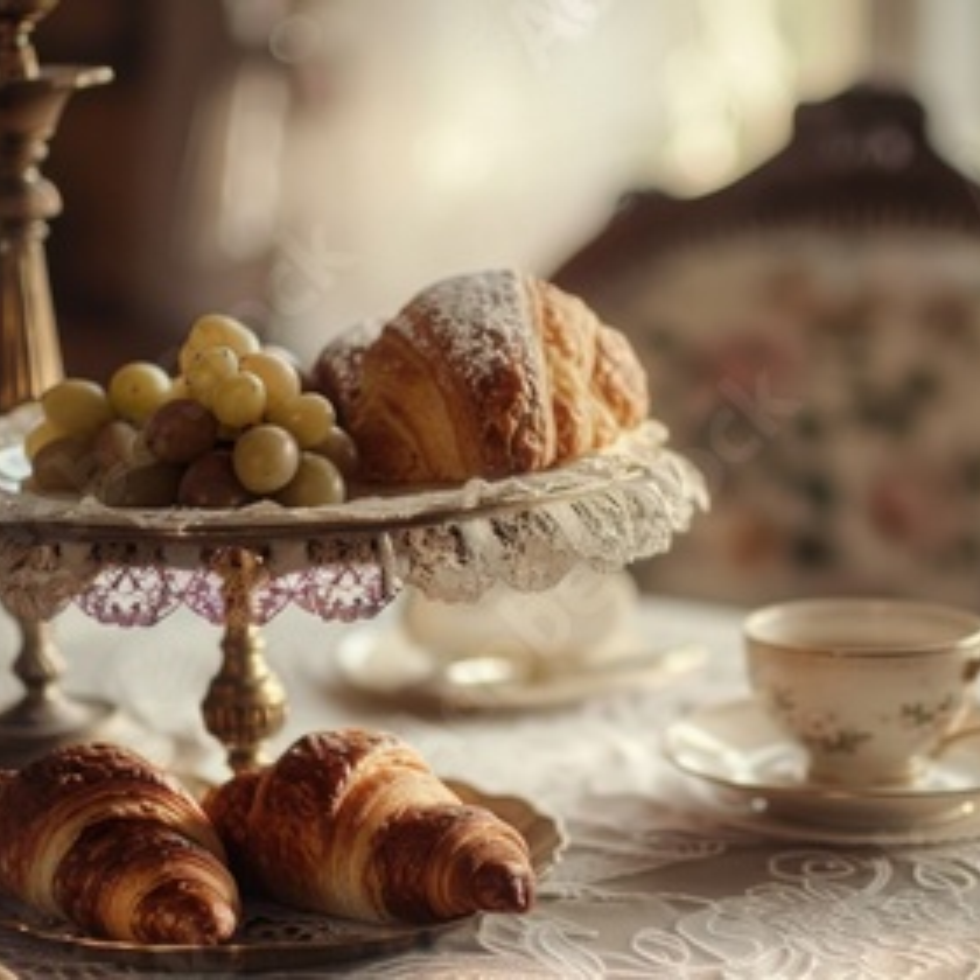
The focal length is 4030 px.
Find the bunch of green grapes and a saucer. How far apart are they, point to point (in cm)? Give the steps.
Bunch of green grapes: pixel (194, 428), depth ≈ 138.0 cm
Saucer: pixel (866, 810), depth ≈ 145.6 cm
Gap across the image ≈ 27.1 cm
Depth gap = 145.6 − 138.0 = 7.6 cm
Total distance = √(gap across the image² + depth gap²) = √(27.1² + 7.6²) = 28.1 cm
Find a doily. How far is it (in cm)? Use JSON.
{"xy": [173, 547], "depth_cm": 132.9}
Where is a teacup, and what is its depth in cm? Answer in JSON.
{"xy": [876, 680], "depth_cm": 146.1}
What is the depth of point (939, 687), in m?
1.466
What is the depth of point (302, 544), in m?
1.328
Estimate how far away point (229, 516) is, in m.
1.331
